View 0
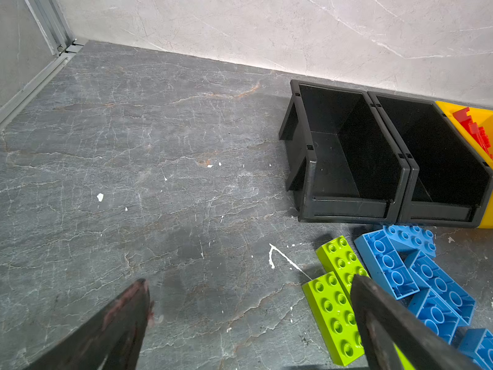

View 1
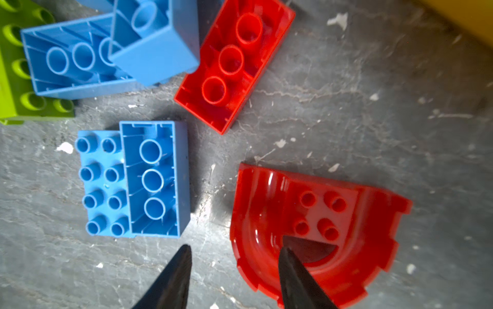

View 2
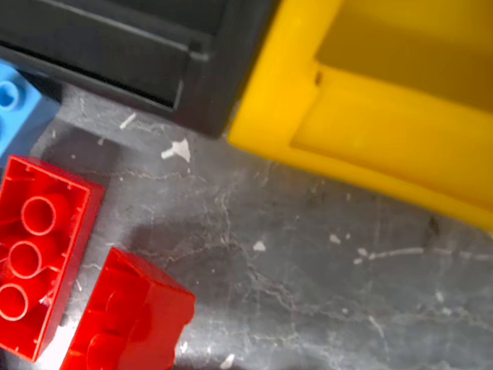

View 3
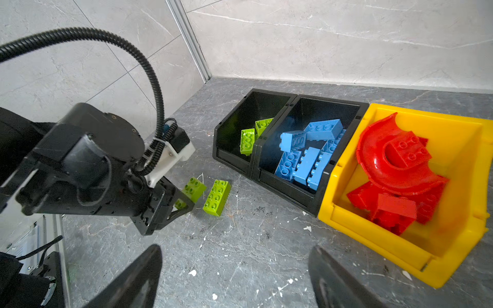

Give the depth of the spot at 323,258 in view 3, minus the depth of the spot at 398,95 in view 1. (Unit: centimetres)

-2.3

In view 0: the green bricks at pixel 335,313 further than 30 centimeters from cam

no

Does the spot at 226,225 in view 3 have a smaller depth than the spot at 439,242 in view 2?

no

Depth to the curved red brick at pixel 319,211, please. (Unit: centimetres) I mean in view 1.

9.5

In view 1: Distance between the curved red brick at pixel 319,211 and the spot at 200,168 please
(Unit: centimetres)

7.8

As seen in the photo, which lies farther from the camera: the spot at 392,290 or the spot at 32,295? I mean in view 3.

spot at 32,295

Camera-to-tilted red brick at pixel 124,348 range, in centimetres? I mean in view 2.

9.5

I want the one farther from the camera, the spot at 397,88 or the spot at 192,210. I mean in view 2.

spot at 192,210

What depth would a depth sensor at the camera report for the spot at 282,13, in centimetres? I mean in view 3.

44.7

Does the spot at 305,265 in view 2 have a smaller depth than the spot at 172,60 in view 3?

yes

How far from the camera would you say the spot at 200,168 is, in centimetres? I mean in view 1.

12.0

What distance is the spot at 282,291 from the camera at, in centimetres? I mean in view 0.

21.6

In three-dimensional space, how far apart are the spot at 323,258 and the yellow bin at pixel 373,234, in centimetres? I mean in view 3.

17.5

